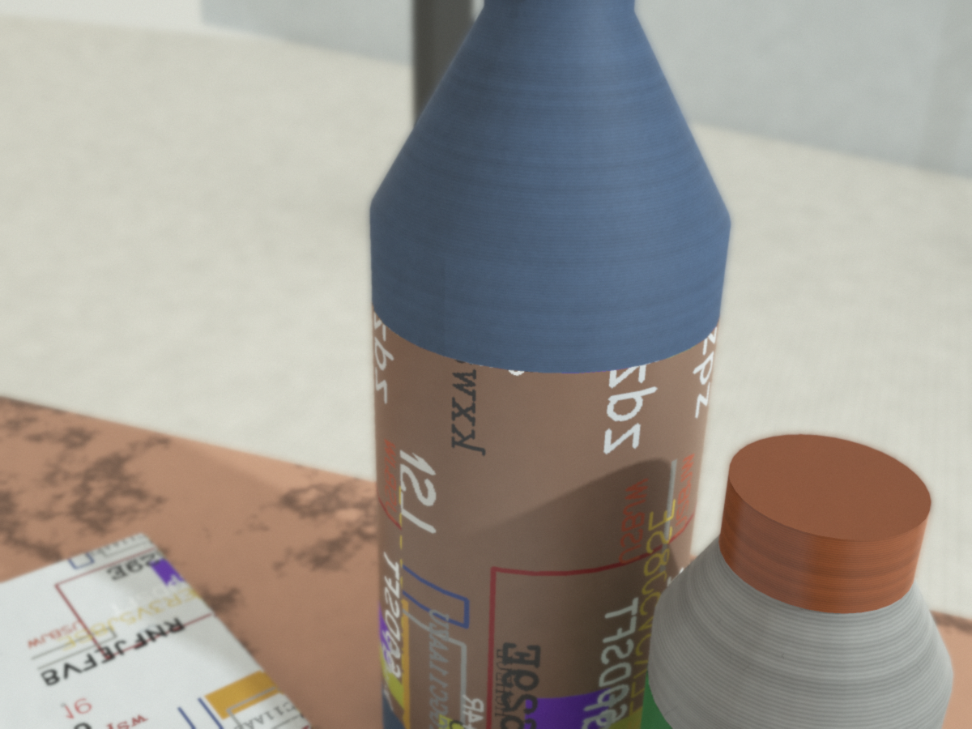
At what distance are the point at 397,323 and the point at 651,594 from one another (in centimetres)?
7.3

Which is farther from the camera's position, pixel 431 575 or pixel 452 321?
pixel 431 575

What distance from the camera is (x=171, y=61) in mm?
4506

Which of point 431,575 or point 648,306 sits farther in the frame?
point 431,575

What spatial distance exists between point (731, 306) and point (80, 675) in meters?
2.21

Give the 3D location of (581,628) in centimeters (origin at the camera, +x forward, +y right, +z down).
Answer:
(20.9, 1.8, 5.0)

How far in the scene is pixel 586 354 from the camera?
183 mm

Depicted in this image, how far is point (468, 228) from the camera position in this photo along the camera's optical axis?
180 millimetres

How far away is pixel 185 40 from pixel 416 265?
5.13m

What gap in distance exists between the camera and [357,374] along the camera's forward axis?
2.04 meters

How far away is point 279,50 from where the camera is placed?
4.77 metres

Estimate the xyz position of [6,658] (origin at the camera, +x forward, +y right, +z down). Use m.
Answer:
(0.251, -0.108, 0.067)

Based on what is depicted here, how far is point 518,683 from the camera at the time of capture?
0.703ft

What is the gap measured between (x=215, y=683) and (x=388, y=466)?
0.07 meters

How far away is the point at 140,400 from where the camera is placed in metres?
1.93

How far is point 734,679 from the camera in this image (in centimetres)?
16.7

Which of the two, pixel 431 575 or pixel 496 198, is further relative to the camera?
pixel 431 575

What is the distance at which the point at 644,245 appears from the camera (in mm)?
180

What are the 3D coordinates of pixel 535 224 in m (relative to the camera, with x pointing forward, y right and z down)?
(0.177, 0.008, -0.022)

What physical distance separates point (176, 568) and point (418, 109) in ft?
7.65

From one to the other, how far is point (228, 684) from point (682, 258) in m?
0.14
